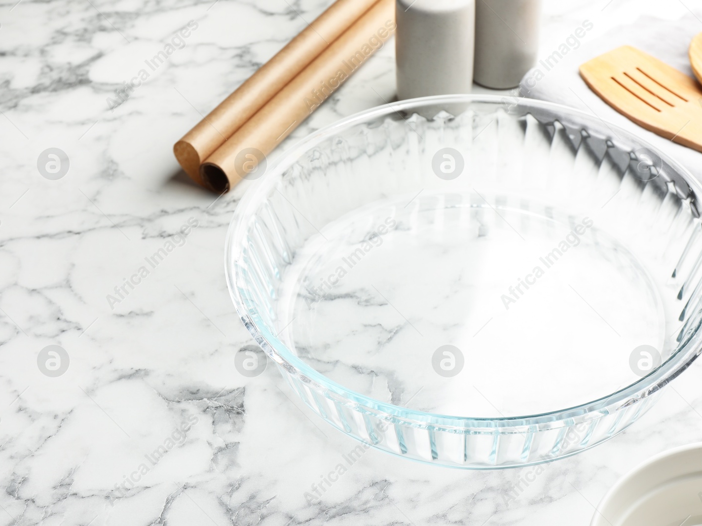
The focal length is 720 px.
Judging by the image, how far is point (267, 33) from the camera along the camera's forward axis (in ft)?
3.04

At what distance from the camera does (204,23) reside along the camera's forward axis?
3.12 ft

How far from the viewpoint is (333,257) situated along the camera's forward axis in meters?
0.69

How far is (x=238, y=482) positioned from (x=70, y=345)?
208mm

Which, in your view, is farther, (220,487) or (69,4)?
(69,4)

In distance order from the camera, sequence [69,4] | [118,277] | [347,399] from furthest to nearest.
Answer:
[69,4], [118,277], [347,399]

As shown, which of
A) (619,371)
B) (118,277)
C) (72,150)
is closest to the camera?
(619,371)

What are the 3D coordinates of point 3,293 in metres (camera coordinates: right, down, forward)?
(-0.33, 0.03, 0.68)

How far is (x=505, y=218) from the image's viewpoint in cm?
71

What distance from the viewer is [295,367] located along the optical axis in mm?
484

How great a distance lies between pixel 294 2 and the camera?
0.97 metres

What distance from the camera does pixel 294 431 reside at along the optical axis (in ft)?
1.85

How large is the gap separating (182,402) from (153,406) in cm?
2

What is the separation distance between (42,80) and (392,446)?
672mm

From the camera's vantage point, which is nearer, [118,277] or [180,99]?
[118,277]

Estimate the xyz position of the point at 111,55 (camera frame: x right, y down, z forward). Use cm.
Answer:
(-31, -27, 92)

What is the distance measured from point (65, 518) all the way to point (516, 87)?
633mm

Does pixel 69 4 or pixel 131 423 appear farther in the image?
pixel 69 4

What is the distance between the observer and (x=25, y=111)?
858 mm

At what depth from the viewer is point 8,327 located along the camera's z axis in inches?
25.6

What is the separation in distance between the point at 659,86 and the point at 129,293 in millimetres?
570

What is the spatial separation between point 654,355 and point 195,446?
373 millimetres

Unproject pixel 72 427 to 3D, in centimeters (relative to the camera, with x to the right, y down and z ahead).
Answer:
(-22, 13, 58)
